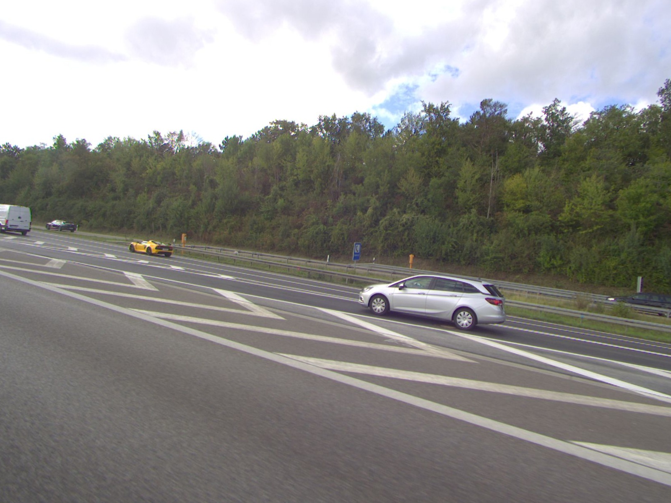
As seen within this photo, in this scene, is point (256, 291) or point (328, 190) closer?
point (256, 291)

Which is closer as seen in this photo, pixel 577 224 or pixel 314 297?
pixel 314 297

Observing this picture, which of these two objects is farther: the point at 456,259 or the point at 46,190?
the point at 46,190

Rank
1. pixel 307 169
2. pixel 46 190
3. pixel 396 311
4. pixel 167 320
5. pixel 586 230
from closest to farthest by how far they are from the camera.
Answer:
pixel 167 320 → pixel 396 311 → pixel 586 230 → pixel 307 169 → pixel 46 190

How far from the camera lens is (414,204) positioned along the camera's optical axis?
163 feet

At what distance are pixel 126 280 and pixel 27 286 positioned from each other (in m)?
4.03

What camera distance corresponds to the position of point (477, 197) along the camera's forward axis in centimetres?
4723

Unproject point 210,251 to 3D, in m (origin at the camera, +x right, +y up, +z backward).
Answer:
(-12.33, 0.01, -41.83)

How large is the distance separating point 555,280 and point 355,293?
25.5m

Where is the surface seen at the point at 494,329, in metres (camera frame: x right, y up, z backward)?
(4.47, -2.10, -11.37)

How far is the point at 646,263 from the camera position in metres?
35.4

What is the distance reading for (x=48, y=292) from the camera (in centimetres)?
948

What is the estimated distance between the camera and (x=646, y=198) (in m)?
37.7

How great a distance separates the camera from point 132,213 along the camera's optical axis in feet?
222

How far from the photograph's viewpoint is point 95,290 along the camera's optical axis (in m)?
10.7

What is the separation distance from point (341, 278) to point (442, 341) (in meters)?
22.7

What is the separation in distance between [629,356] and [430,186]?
38.1 metres

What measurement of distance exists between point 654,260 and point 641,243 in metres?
1.85

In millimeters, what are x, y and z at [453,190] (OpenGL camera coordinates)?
(14899, 7435, -51702)

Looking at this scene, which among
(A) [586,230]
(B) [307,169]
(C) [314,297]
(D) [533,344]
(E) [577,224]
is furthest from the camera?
(B) [307,169]

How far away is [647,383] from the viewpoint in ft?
25.0

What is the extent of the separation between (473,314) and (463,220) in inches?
1364

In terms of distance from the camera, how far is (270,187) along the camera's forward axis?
66.0 m
